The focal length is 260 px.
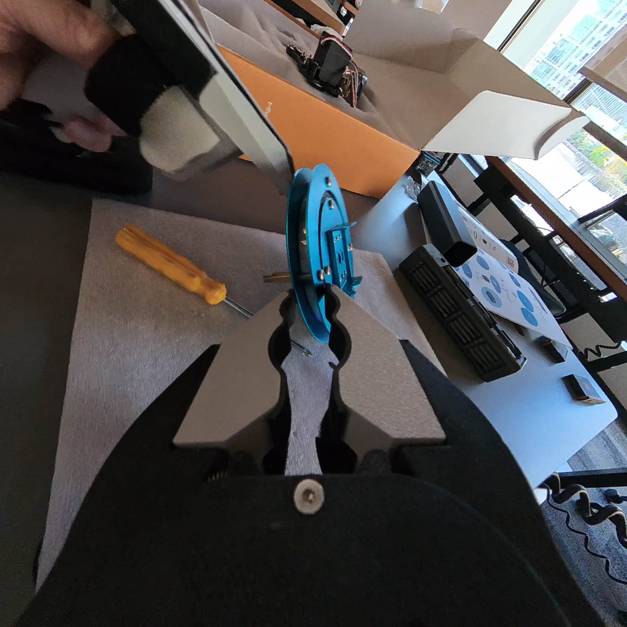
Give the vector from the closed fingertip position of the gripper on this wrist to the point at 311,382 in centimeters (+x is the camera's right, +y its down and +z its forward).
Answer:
(0.0, 6.1, 3.1)

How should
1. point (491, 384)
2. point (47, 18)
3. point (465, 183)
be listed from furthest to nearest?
point (465, 183) → point (491, 384) → point (47, 18)

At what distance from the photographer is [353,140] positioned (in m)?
0.32

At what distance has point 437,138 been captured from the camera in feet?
1.22

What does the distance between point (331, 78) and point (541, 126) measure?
35.1cm

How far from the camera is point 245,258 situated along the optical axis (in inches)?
8.59

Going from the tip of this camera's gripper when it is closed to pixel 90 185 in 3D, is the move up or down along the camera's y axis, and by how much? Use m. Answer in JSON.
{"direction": "up", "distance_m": 0.075}

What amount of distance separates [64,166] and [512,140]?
57.6 cm

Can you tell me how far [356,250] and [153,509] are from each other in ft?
0.96

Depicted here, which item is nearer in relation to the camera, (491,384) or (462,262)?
(491,384)

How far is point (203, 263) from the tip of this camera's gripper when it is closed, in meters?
0.09

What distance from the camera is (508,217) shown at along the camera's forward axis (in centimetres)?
124.4

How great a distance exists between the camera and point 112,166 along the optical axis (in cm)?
18.4

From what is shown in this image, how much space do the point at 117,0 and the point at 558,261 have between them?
1512 mm

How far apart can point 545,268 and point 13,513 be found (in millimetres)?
1600

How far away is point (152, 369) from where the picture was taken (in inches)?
5.57

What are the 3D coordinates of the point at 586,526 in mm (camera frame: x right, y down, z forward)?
(1332, 1043, 1286)

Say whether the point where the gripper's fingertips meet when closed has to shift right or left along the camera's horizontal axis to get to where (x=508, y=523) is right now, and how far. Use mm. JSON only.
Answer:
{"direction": "right", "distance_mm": 39}

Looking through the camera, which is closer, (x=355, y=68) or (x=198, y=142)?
(x=198, y=142)

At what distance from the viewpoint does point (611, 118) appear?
242.1cm

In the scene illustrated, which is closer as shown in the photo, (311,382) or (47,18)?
(47,18)

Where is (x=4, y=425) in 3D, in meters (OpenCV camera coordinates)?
(-0.125, 0.046, 0.107)

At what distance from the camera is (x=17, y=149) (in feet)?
0.52

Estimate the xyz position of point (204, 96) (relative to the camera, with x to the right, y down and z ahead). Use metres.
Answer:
(-0.048, -0.096, 0.116)

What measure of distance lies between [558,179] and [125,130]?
157.36 inches

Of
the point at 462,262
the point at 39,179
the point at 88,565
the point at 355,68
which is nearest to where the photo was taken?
the point at 88,565

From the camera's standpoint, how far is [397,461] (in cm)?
6.3
